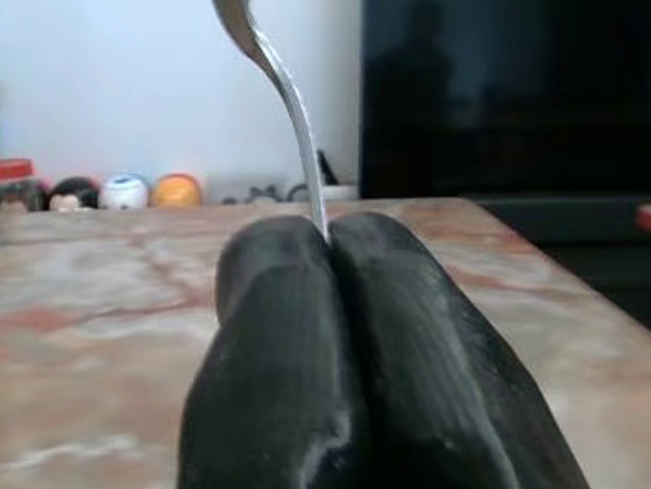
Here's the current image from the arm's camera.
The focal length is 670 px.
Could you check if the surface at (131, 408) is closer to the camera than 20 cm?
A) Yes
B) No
B
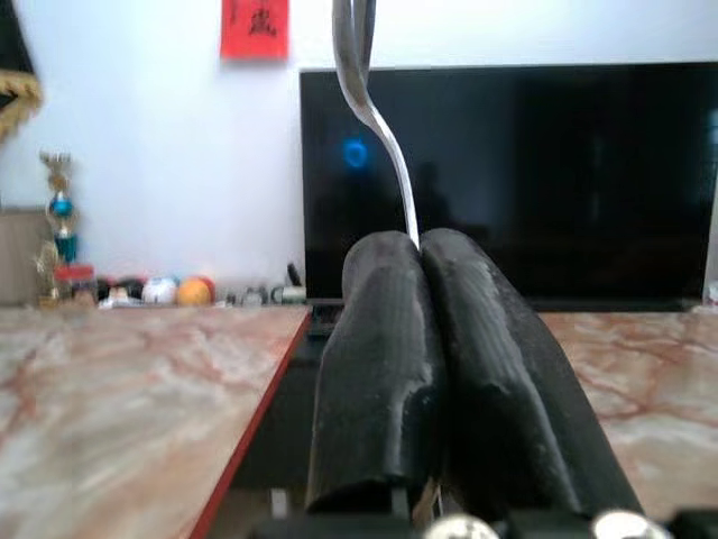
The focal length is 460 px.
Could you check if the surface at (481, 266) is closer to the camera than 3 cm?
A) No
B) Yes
A
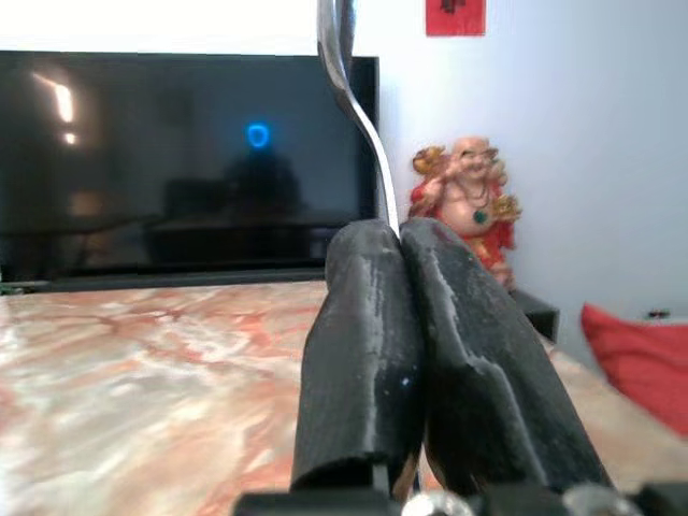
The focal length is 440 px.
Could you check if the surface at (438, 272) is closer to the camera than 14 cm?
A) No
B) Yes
B
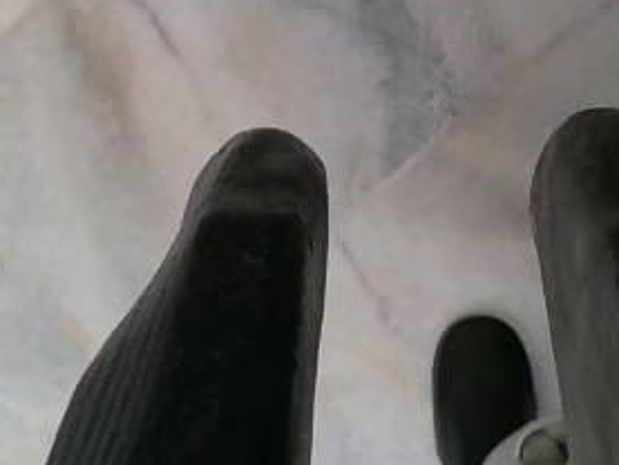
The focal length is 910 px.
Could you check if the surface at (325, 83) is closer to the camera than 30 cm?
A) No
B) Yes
A
